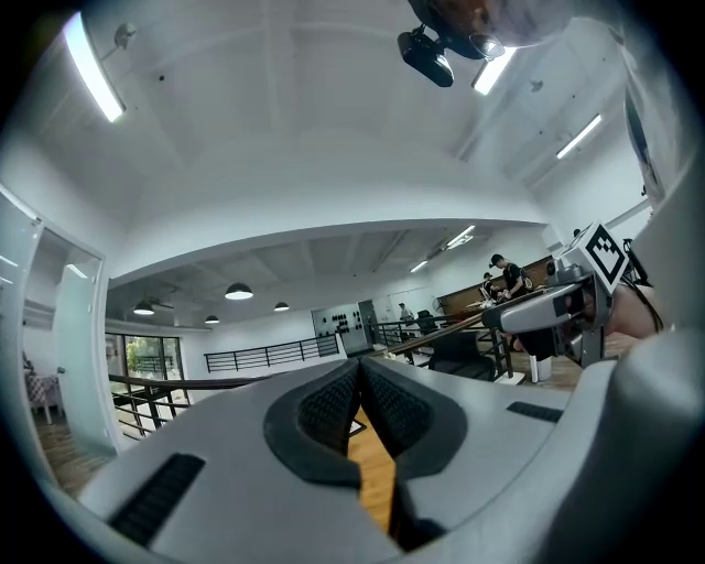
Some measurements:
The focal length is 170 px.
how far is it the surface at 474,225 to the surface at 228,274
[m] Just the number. 6.52
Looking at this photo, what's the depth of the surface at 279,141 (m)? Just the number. 1.80
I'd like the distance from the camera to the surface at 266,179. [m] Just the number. 1.60
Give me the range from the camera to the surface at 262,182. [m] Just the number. 1.58
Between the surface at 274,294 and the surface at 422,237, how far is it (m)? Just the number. 6.25
